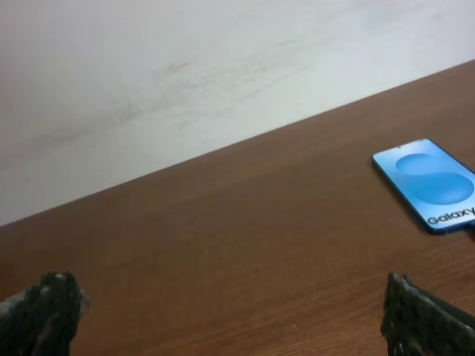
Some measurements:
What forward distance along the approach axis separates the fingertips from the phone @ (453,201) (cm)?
about 20.1 centimeters
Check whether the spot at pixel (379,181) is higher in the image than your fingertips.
yes
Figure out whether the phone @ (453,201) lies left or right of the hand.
right
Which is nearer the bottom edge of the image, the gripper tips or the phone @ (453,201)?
the gripper tips
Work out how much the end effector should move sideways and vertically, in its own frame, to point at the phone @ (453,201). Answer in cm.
right 21.2 centimeters / down 8.5 centimeters
